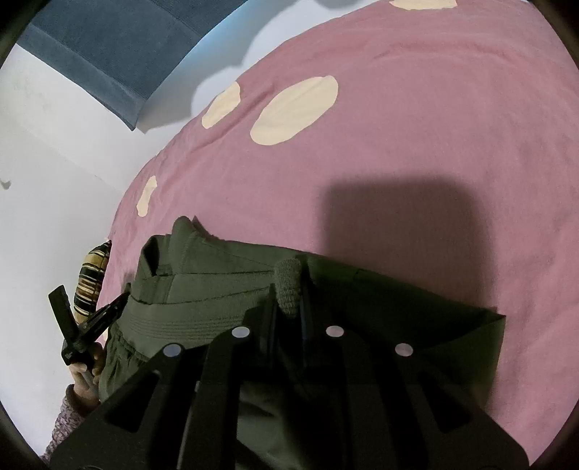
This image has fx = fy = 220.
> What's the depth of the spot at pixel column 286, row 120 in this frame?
about 19.2 centimetres
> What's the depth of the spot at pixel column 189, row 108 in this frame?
about 57.6 centimetres
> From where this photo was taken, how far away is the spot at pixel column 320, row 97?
about 17.5 centimetres
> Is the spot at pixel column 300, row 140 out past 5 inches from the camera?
yes
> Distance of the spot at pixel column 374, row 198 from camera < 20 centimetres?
yes
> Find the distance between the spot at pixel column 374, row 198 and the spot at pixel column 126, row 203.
about 78.1 centimetres
